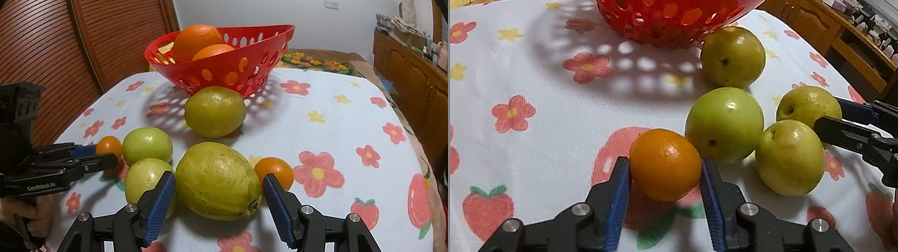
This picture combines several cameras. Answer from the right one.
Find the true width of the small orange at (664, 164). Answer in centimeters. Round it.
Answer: Roughly 3 cm.
